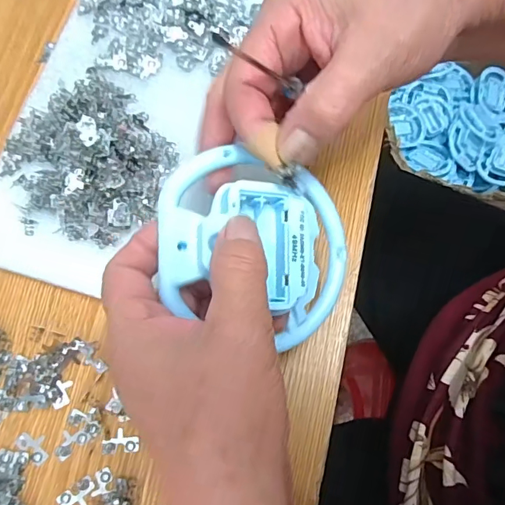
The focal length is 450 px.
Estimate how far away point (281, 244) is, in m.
0.208
